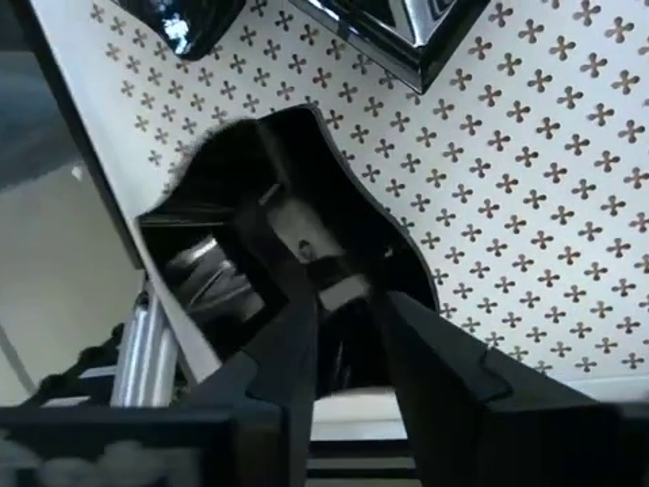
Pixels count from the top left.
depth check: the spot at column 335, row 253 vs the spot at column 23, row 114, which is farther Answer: the spot at column 23, row 114
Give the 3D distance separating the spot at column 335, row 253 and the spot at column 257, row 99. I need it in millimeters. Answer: approximately 70 mm
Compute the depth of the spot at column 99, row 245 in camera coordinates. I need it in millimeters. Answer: approximately 1391 mm
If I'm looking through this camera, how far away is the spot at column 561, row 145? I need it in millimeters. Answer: approximately 152 mm
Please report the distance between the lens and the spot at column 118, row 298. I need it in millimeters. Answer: approximately 1451 mm
